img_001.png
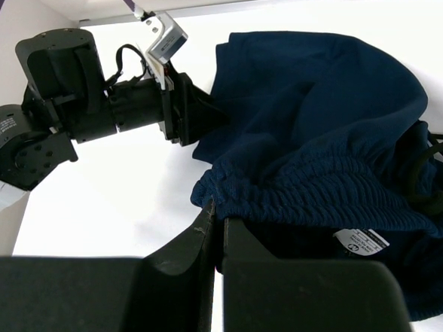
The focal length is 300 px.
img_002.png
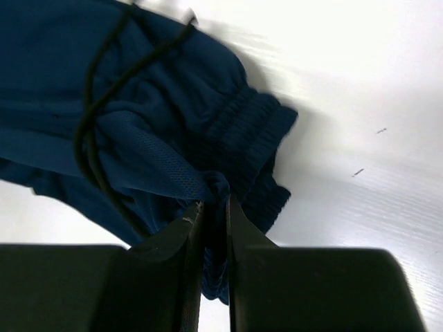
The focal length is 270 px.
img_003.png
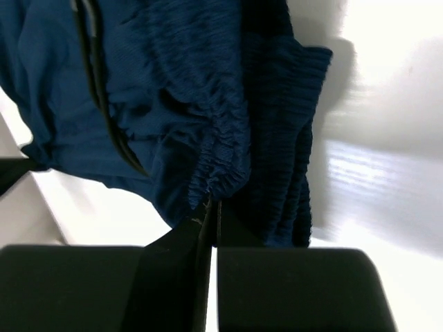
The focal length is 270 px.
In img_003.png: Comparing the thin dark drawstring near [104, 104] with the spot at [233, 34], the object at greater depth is the thin dark drawstring near [104, 104].
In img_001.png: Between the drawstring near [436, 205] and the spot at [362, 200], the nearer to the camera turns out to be the spot at [362, 200].
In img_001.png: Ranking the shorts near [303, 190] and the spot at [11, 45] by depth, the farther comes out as the spot at [11, 45].
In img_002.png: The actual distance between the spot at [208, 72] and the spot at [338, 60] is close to 10.0 cm.
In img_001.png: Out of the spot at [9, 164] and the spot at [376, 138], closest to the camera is the spot at [376, 138].
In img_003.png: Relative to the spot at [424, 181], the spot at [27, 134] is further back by 37.1 cm.
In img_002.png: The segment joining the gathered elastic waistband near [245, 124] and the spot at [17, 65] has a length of 23.2 cm.
